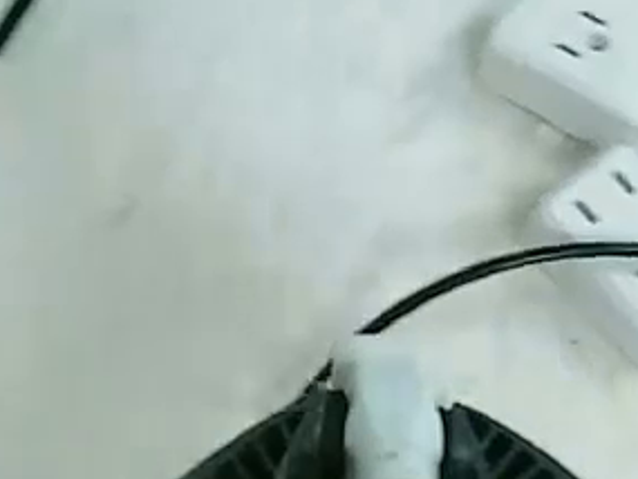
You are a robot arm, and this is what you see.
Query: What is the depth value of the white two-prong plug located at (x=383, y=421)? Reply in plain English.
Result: From where the picture was taken, the white two-prong plug located at (x=383, y=421) is about 133 mm away.
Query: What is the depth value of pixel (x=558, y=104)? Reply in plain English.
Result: From where the picture was taken, pixel (x=558, y=104) is about 262 mm away.
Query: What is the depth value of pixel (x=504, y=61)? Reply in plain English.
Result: From where the picture was taken, pixel (x=504, y=61) is about 265 mm away.
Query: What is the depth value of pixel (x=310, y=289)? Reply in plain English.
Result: From where the picture was taken, pixel (x=310, y=289) is about 249 mm away.
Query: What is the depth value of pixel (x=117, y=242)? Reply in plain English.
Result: From where the picture was taken, pixel (x=117, y=242) is about 257 mm away.
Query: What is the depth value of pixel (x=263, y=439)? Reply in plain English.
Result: From where the picture was taken, pixel (x=263, y=439) is about 127 mm away.
